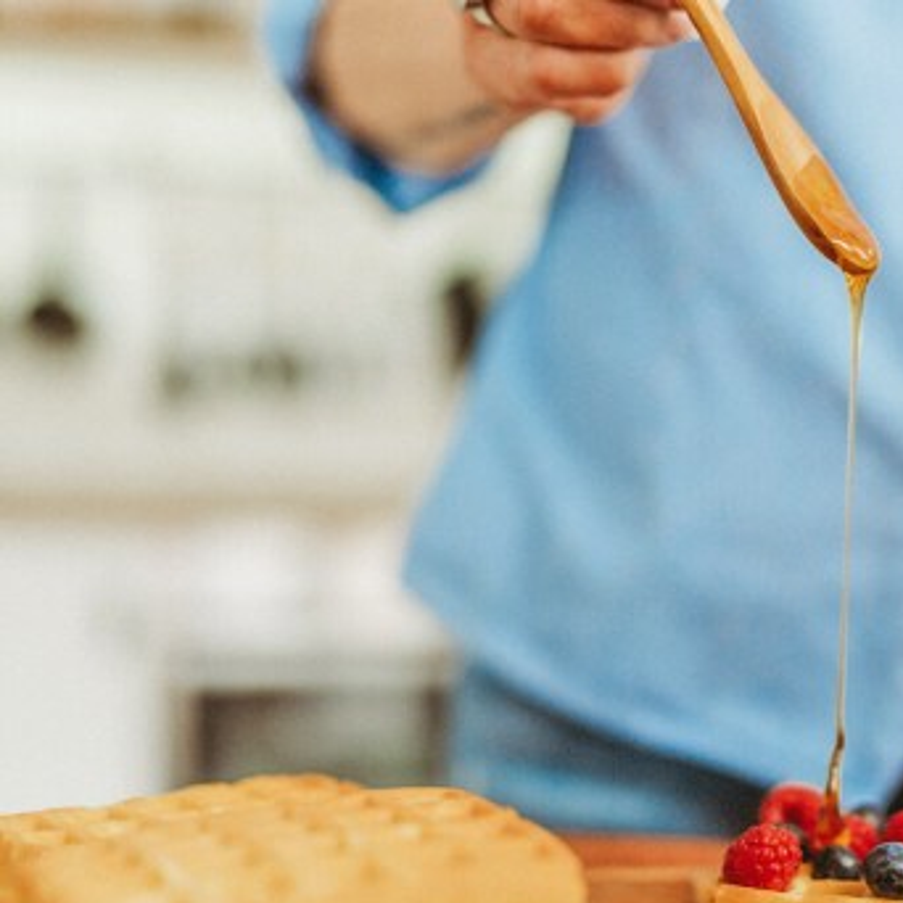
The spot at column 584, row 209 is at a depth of 40 inches.
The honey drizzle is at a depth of 35 inches.
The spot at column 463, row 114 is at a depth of 38 inches.
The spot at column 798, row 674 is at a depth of 39 inches.
